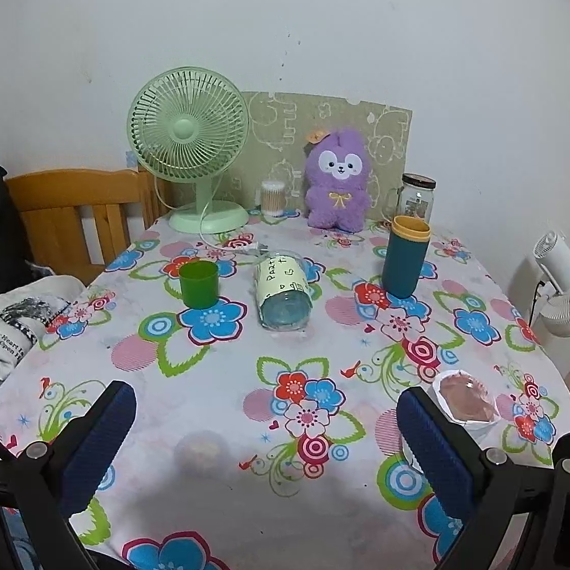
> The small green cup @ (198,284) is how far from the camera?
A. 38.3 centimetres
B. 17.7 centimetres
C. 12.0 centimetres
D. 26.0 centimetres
A.
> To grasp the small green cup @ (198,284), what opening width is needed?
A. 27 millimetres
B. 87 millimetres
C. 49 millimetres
C.
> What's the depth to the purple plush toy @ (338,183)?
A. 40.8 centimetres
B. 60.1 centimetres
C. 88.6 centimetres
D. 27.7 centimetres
B.
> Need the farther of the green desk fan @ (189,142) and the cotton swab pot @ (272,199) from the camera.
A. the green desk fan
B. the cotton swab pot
B.
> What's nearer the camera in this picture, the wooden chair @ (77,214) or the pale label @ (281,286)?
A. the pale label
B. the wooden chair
A.
